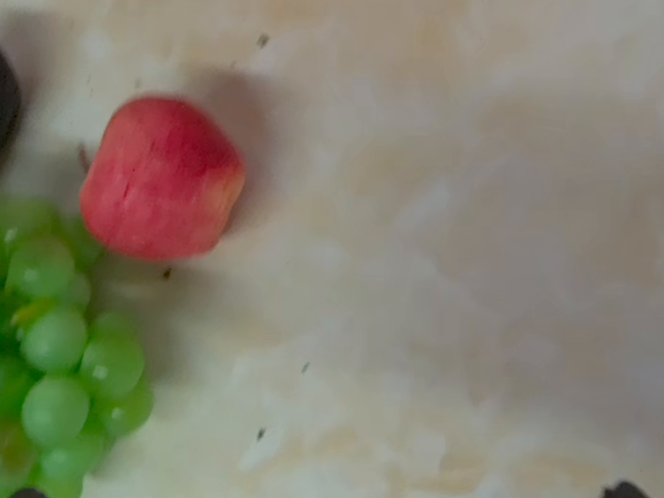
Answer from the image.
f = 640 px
**Question:** How wide does the red apple at (163, 184) measure (centimeters)?
**Answer:** 4.5 cm

